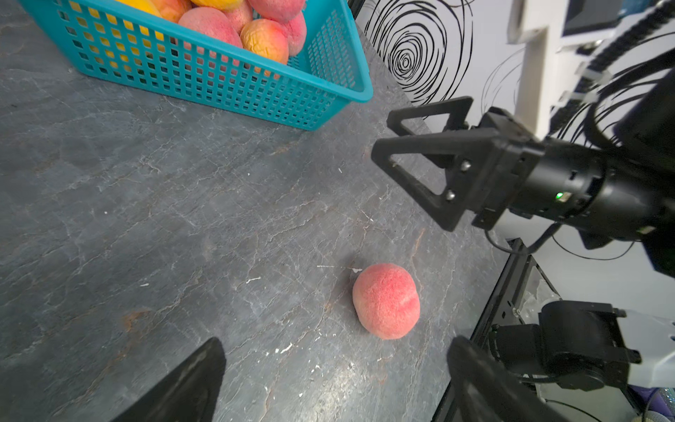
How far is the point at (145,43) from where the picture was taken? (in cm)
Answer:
~21.7 centimetres
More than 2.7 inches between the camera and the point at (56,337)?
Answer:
yes
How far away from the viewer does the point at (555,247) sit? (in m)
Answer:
~0.544 metres
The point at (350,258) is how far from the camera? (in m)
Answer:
~0.324 metres
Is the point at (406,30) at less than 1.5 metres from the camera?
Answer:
yes
